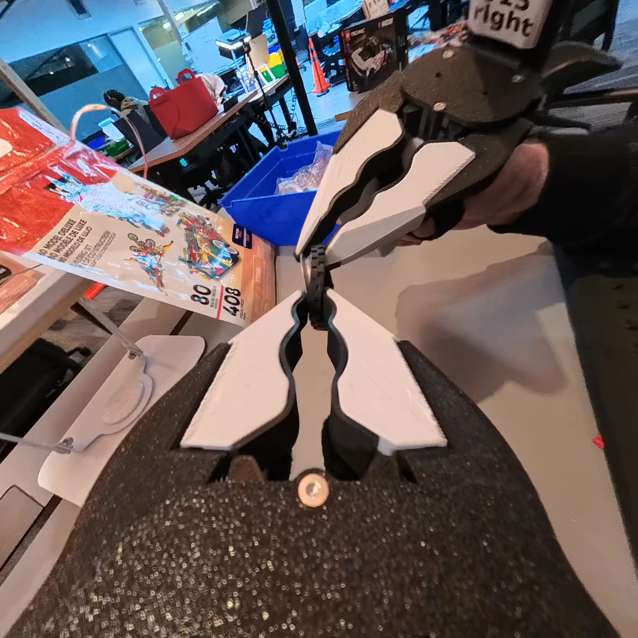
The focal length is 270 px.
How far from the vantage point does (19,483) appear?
13.83 inches

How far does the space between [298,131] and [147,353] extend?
385.0 centimetres

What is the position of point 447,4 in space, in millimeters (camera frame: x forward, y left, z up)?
(1902, -915, 2235)

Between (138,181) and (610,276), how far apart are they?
564 millimetres

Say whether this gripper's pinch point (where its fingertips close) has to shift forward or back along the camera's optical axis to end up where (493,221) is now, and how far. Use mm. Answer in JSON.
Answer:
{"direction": "forward", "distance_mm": 79}

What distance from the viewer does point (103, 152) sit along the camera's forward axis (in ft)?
13.118

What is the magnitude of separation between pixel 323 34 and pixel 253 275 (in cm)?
611.4

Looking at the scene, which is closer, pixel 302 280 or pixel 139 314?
pixel 302 280

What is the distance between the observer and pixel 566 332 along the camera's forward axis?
0.241m

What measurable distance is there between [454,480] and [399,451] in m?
0.012

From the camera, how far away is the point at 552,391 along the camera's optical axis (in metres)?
0.217

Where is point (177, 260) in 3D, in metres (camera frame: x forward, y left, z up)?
(0.326, 0.172, 0.071)

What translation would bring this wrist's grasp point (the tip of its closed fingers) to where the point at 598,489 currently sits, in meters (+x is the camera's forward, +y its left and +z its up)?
(0.023, -0.182, -0.127)

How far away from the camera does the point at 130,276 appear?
0.269 meters

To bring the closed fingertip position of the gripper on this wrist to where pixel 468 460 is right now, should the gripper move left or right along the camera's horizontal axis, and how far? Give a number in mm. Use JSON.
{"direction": "right", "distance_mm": 33}

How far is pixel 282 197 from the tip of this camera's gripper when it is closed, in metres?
0.296

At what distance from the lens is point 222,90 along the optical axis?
2.475 metres

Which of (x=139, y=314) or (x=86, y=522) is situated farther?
(x=139, y=314)

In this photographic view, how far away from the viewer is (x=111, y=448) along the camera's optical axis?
330 millimetres

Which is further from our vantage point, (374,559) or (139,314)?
(139,314)

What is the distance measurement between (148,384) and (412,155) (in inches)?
16.18

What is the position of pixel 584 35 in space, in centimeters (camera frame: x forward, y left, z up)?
(128.6, -127.3, 136.3)

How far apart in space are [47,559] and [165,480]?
1.271 feet

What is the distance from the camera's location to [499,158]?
0.135 metres

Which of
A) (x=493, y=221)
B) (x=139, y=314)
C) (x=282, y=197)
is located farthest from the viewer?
(x=139, y=314)

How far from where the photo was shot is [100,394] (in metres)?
0.403

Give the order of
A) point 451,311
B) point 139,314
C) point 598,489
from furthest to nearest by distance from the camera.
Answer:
point 139,314
point 451,311
point 598,489
